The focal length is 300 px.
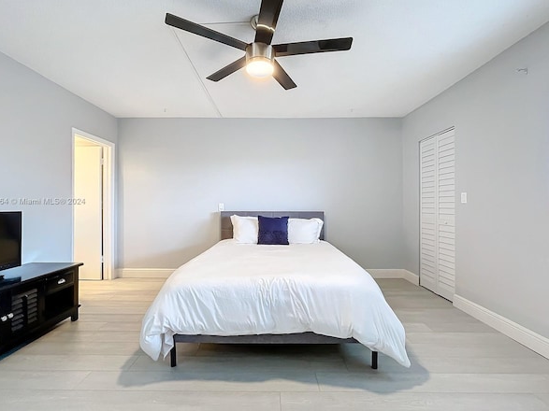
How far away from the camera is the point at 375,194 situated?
4720 mm

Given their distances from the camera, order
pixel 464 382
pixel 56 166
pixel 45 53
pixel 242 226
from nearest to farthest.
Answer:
pixel 464 382
pixel 45 53
pixel 56 166
pixel 242 226

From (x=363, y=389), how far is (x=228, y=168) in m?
3.46

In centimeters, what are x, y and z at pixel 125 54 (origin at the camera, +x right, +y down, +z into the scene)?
(-131, -133, 262)

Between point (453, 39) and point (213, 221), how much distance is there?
357cm

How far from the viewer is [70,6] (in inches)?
77.6

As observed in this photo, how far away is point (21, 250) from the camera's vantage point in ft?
9.18

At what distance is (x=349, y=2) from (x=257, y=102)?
2051 millimetres

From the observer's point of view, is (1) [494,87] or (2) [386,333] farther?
(1) [494,87]

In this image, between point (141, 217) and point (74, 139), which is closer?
point (74, 139)

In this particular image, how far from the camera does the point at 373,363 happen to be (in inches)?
84.2

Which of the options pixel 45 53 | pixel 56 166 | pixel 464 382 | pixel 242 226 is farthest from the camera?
pixel 242 226

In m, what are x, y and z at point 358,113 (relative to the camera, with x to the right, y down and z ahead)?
(1.22, -1.34, 4.46)

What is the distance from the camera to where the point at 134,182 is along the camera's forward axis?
15.1 ft

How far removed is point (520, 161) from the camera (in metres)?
2.56

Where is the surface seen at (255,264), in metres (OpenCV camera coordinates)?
(-0.16, 0.49, 2.51)

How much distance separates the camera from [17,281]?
2298 mm

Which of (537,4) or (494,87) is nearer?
(537,4)

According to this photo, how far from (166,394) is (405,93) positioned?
3.82 meters

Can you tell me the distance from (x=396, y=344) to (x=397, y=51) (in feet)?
7.66

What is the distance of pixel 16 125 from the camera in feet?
8.98

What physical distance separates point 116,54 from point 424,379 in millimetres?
3460

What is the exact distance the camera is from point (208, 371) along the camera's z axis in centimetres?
208
